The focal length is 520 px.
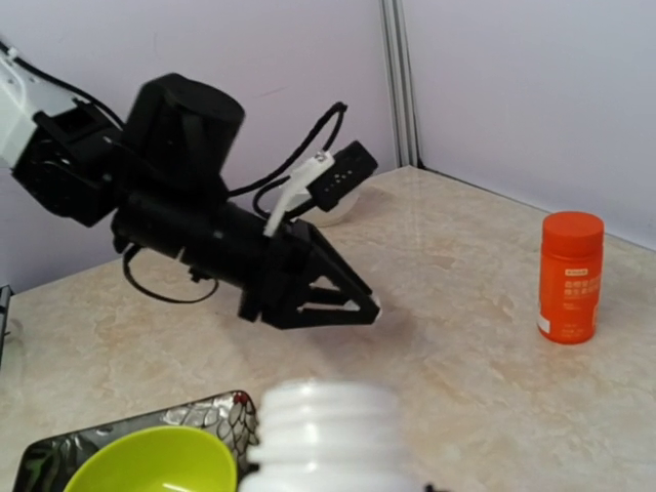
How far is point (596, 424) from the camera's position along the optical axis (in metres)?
0.35

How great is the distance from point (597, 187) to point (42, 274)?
820mm

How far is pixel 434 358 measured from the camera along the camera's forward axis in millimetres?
451

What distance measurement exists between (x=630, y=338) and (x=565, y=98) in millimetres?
350

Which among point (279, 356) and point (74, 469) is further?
point (279, 356)

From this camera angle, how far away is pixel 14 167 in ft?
1.14

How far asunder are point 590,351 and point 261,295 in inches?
11.29

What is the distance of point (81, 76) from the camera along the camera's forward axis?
69.8 cm

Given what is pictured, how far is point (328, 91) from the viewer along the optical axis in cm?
89.3

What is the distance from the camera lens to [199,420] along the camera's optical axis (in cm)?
39.2

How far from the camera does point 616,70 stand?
0.55 meters

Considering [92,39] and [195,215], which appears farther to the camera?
[92,39]

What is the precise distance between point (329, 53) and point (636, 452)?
758mm

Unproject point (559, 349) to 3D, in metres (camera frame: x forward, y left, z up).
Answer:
(0.431, -0.207, -0.090)

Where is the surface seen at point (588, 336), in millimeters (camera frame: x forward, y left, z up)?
(430, -235, -80)

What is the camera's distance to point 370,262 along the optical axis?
0.63 meters

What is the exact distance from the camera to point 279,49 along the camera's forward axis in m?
0.83

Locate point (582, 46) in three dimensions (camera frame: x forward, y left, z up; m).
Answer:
(0.580, -0.320, 0.246)

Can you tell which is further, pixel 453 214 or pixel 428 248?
pixel 453 214

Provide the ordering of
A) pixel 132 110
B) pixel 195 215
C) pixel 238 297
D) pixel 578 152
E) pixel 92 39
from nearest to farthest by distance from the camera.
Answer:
pixel 132 110, pixel 195 215, pixel 238 297, pixel 578 152, pixel 92 39

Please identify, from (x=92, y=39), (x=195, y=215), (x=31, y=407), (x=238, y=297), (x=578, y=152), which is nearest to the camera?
(x=195, y=215)

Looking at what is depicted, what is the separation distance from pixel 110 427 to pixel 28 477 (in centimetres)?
7.5

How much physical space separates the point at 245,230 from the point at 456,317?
0.24m
